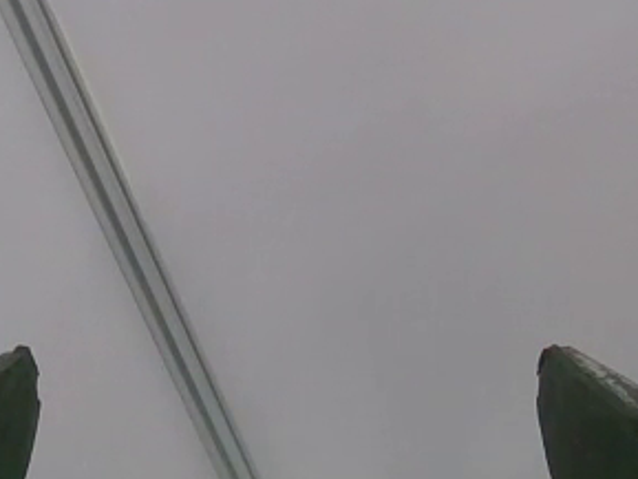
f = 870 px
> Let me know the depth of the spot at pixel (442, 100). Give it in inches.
The spot at pixel (442, 100) sits about 29.6 in away.
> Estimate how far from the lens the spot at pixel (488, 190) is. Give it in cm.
Roughly 78.8 cm.
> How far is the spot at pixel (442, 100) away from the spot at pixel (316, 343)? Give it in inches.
I get 10.9 in.
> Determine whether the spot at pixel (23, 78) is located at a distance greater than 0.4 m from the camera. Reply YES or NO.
YES
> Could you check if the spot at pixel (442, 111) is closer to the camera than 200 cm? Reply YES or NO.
YES
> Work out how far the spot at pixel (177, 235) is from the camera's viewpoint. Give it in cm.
82.5 cm from the camera.
